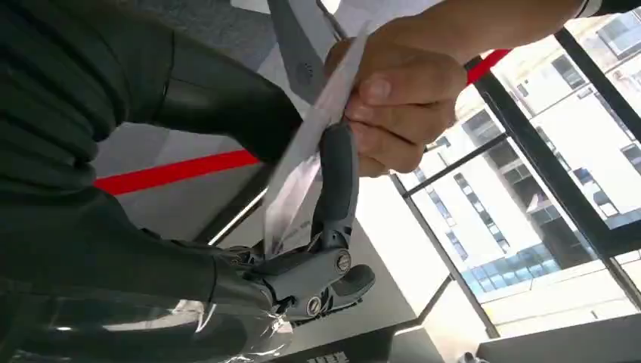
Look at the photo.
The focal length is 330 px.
- the spot at (256, 206) depth from viewpoint: 13 ft.
